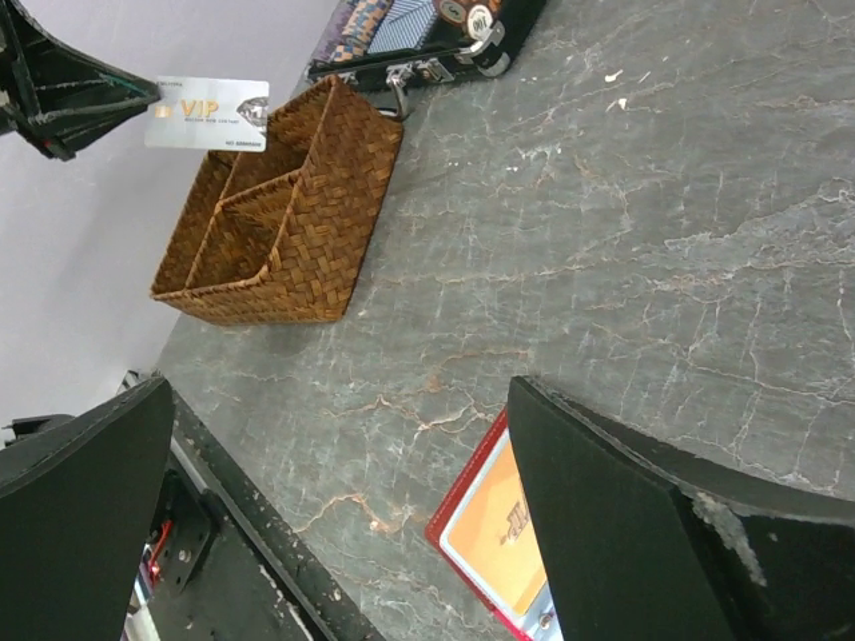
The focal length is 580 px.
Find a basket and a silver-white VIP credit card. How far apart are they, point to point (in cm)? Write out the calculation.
Basket: at (274, 279), depth ≈ 42.3 cm
Silver-white VIP credit card: at (211, 110), depth ≈ 40.7 cm
Gap in the image plane ≈ 12.7 cm
Depth gap = 42.3 - 40.7 = 1.6 cm
Distance = sqrt(gap in the image plane^2 + depth gap^2) = sqrt(12.7^2 + 1.6^2) = 12.8 cm
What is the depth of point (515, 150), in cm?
38.6
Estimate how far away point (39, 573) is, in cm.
8.4
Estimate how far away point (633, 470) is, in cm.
8.6
